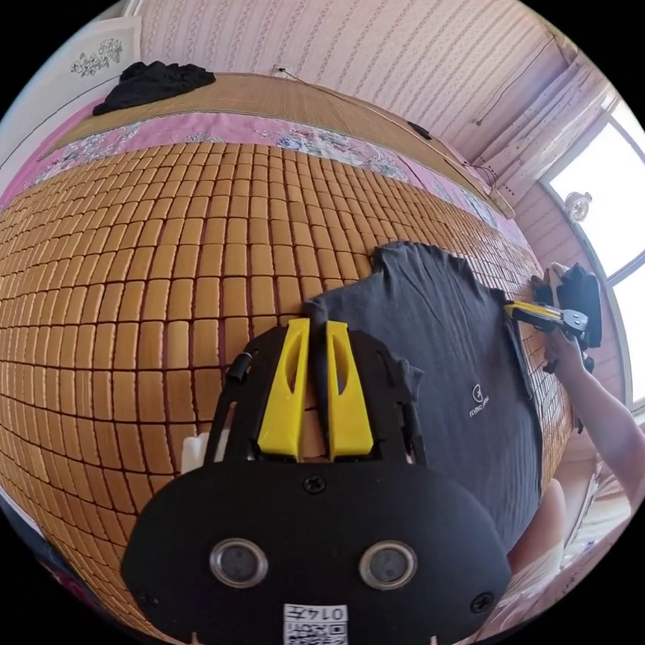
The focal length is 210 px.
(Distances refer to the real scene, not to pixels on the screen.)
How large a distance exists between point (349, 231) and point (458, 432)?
0.307 m

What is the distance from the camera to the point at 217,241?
201 millimetres

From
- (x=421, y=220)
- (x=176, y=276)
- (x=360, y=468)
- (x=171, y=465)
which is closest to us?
(x=360, y=468)

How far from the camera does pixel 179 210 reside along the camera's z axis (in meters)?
0.198

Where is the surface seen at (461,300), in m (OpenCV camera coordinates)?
(0.236, -0.037, 0.310)

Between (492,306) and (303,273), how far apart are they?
0.403m

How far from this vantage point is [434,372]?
0.760 ft

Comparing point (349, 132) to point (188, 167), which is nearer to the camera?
point (188, 167)

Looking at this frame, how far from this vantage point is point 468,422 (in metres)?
0.225

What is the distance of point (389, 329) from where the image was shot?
22.8 cm

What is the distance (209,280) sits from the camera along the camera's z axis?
7.19 inches

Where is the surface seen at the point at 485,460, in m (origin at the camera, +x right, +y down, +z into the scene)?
(0.239, 0.205, 0.212)

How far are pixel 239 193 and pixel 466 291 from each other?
401mm

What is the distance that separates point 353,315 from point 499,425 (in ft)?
1.036

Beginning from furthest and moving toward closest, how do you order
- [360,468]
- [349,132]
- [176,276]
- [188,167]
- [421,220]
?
[349,132] > [421,220] > [188,167] > [176,276] > [360,468]

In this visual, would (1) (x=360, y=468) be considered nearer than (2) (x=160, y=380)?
Yes

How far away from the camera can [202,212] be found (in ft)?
0.682

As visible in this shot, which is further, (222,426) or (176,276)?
(176,276)

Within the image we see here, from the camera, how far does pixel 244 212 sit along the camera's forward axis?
8.93 inches

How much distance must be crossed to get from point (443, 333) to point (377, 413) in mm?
242

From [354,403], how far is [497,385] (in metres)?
0.358

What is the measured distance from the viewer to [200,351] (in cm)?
15.8

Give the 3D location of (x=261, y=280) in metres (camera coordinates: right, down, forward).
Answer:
(-0.061, -0.041, 0.201)
